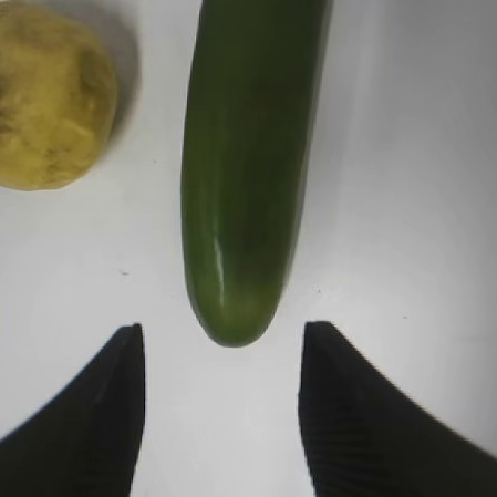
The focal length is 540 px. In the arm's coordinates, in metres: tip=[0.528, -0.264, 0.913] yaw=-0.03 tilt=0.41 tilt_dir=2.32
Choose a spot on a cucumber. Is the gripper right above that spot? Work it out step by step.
Cucumber: at (257, 52)
Going straight down, the gripper lands at: (287, 278)
Gap right in the picture ≈ -0.009 m
Gap up in the picture ≈ 0.082 m
Picture right, in the arm's axes = (cos(yaw), sin(yaw)) = (cos(-0.03), sin(-0.03)) = (1.000, -0.030)
Picture up, in the arm's axes = (-sin(yaw), cos(yaw)) = (0.030, 1.000)
Move = gap right × picture right + gap up × picture up = -0.009 × (1.000, -0.030) + 0.082 × (0.030, 1.000) = (-0.007, 0.082) m
Target = tip + move = (0.528, -0.264) + (-0.007, 0.082) = (0.521, -0.182) m
Distance to move = √((-0.007)² + 0.082²) = 0.082 m
Lined up (within 0.02 m)? 0.082 ≥ 0.02, so no
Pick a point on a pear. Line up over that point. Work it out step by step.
Pear: at (16, 102)
Going straight down, the gripper lands at: (287, 278)
Gap right in the picture ≈ -0.090 m
Gap up in the picture ≈ 0.065 m
Picture right, in the arm's axes = (cos(yaw), sin(yaw)) = (cos(-0.03), sin(-0.03)) = (1.000, -0.030)
Picture up, in the arm's axes = (-sin(yaw), cos(yaw)) = (0.030, 1.000)
Move = gap right × picture right + gap up × picture up = -0.090 × (1.000, -0.030) + 0.065 × (0.030, 1.000) = (-0.088, 0.068) m
Target = tip + move = (0.528, -0.264) + (-0.088, 0.068) = (0.440, -0.196) m
Distance to move = √((-0.088)² + 0.068²) = 0.111 m
Already lined up (within 0.02 m)? 0.111 ≥ 0.02, so no
